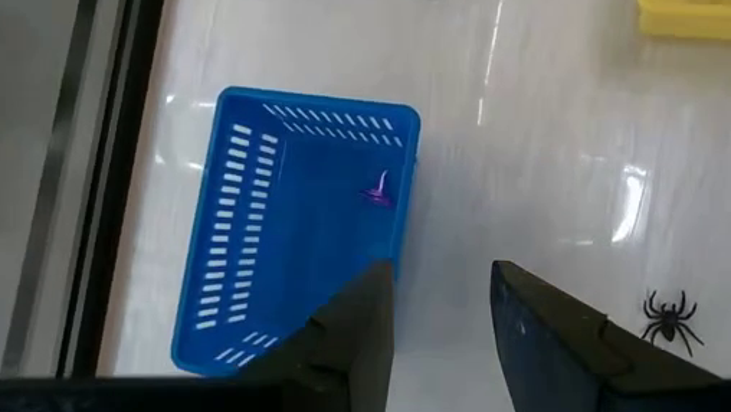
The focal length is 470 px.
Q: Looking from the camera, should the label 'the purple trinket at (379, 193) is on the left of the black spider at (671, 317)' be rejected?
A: no
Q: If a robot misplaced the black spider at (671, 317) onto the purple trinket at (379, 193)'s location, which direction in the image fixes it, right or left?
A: right
